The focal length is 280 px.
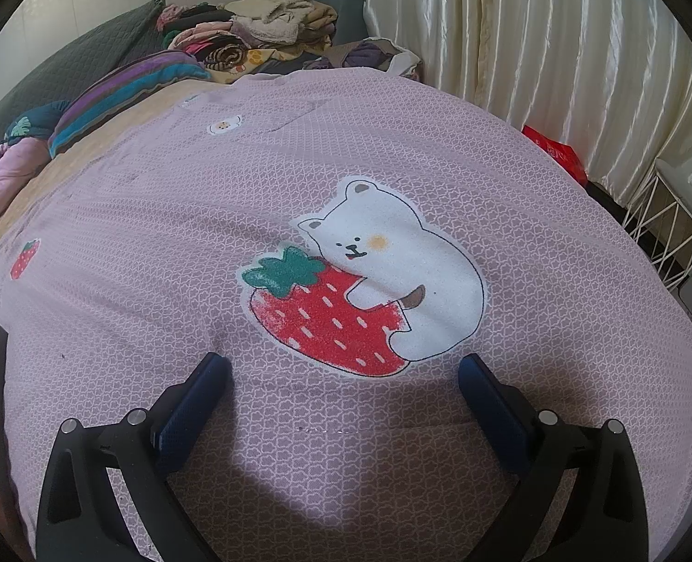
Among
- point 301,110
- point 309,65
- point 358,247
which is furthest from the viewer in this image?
point 309,65

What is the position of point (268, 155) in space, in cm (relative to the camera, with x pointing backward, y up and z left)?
(-15.8, 7.8, 4.7)

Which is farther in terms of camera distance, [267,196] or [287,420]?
[267,196]

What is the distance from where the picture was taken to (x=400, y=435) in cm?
7.5

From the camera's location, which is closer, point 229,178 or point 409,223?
point 409,223

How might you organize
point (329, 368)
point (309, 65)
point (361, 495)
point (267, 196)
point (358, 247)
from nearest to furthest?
point (361, 495) < point (329, 368) < point (358, 247) < point (267, 196) < point (309, 65)

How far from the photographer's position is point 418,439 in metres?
0.074

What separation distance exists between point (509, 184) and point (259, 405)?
0.153 m

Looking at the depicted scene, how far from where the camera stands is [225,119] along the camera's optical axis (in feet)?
0.741

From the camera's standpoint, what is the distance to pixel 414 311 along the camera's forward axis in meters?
0.096

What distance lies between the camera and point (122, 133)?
334mm

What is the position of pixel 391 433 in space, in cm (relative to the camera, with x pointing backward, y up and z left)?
(-7.5, -4.6, -1.4)

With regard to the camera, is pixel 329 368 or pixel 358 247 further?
pixel 358 247

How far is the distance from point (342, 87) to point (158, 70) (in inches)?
35.61

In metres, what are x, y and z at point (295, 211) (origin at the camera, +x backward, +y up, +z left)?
(-0.123, 0.031, 0.023)

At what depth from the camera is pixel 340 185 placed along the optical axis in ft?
0.419

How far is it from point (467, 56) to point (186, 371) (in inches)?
50.40

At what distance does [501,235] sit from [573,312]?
4.6cm

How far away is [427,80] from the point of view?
1019 millimetres

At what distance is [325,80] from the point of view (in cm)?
24.9

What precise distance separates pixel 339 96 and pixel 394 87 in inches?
1.91

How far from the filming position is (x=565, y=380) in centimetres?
7.6

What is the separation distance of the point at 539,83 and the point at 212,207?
4.113 ft
